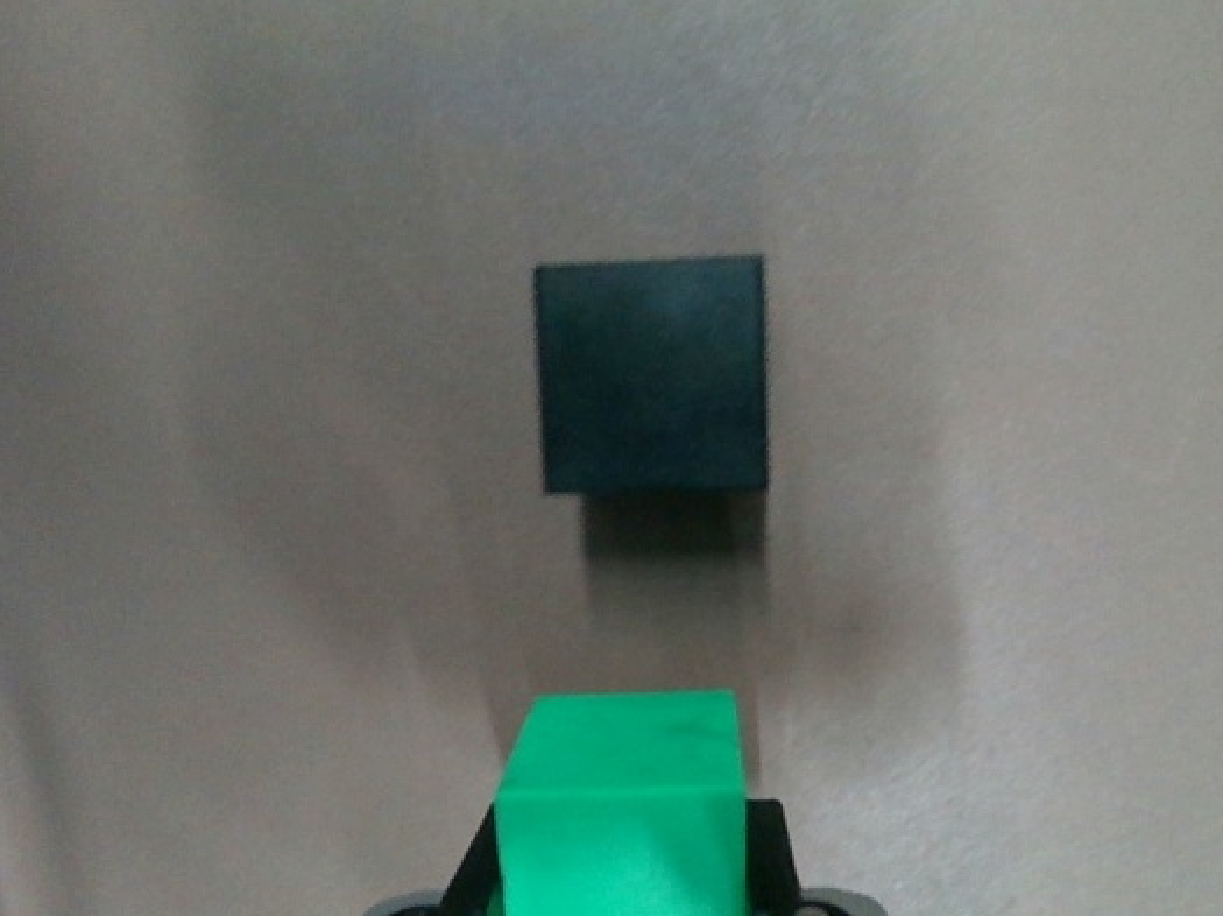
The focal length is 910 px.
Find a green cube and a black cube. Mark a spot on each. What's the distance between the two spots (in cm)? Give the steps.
Green cube: pixel (630, 882), depth: about 12.3 cm
Black cube: pixel (651, 374), depth: about 13.2 cm
Offset in the image plane: about 7.1 cm
Depth offset = 13.2 - 12.3 = 0.9 cm
Distance = sqrt(offset in the image plane^2 + depth offset^2) = sqrt(7.1^2 + 0.9^2) = 7.2 cm
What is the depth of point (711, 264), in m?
0.128
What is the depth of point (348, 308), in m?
0.174
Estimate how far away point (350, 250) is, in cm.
17.3
